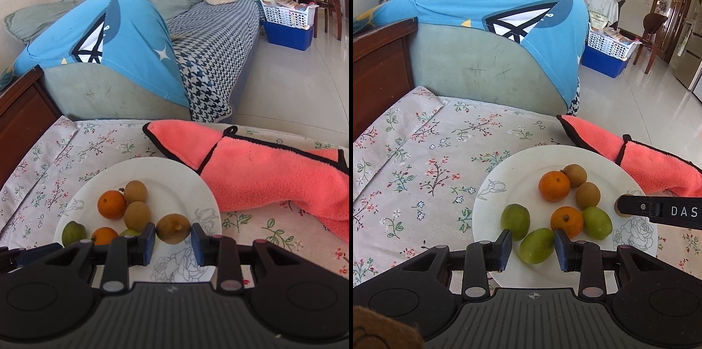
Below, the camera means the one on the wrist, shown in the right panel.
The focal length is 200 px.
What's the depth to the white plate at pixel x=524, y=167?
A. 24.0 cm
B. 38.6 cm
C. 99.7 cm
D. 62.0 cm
A
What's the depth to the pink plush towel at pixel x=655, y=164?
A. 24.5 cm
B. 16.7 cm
A
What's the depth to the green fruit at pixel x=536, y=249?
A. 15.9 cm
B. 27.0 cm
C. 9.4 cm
A
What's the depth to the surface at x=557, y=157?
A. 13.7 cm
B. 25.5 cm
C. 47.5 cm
B
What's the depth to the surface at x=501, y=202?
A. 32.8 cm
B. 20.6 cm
B
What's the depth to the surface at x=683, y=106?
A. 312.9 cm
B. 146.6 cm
B
